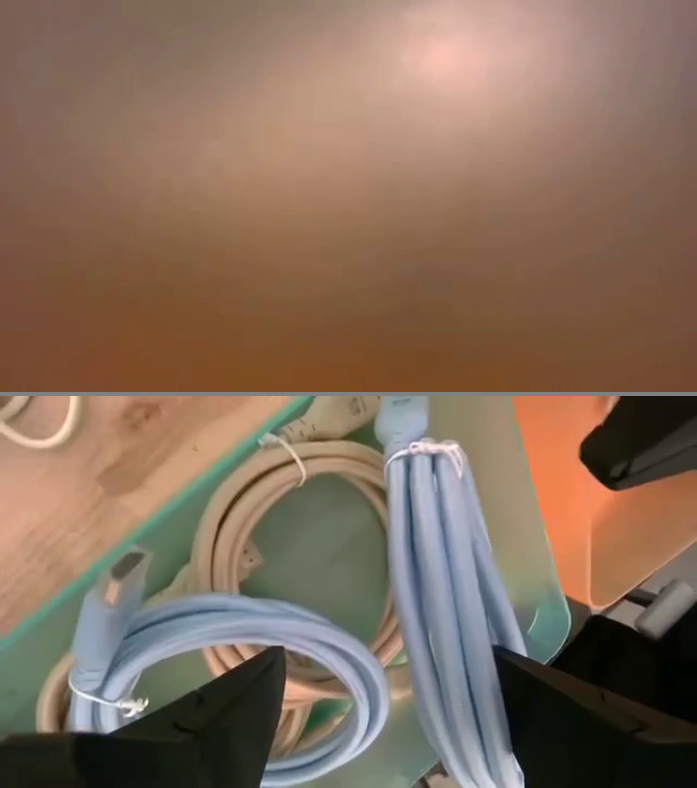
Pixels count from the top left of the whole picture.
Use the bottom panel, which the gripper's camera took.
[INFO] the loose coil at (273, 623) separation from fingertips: 4 centimetres
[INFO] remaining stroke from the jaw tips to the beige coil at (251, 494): 4 centimetres
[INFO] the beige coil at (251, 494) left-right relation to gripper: left
